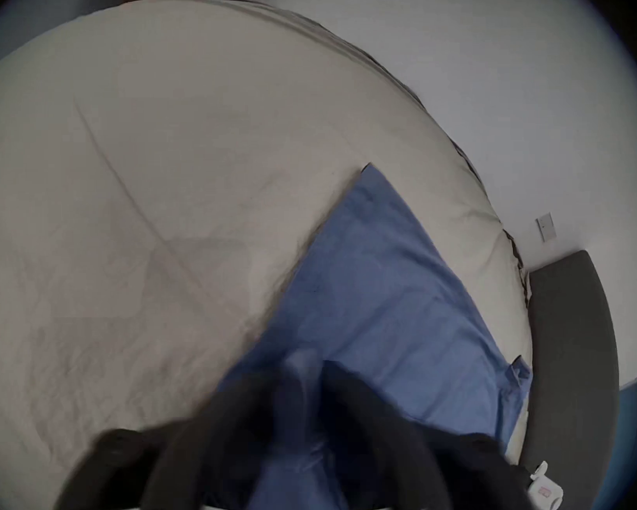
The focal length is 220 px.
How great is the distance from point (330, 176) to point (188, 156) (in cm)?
11.7

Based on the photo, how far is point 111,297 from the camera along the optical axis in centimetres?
7.3

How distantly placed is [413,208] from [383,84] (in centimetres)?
54.2

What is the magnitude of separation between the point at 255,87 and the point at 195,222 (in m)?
0.182

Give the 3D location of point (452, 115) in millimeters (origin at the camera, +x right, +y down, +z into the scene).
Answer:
(606, -622, 752)

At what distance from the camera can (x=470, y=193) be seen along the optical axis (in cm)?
55.1

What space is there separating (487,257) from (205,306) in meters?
0.547

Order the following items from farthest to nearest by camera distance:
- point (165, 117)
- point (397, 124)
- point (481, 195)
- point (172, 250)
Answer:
point (481, 195) → point (397, 124) → point (165, 117) → point (172, 250)

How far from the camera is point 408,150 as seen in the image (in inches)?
13.47

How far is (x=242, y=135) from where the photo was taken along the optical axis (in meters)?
0.153

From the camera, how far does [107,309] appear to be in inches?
2.74

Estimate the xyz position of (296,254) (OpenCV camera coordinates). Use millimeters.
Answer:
(-14, -1, 140)

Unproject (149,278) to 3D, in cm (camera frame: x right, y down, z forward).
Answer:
(-8.3, 1.1, 8.7)

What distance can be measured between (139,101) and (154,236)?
13.3cm

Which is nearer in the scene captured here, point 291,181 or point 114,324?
point 114,324

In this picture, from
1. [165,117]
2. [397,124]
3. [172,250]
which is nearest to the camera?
[172,250]

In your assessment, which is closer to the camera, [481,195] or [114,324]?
[114,324]

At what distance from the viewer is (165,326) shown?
0.084m

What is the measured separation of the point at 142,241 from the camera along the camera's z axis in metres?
0.090

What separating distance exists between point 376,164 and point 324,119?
0.081 meters

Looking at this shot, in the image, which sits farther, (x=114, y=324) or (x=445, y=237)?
(x=445, y=237)

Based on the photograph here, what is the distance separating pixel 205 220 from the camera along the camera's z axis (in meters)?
0.114

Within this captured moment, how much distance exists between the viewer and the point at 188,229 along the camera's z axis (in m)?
0.107
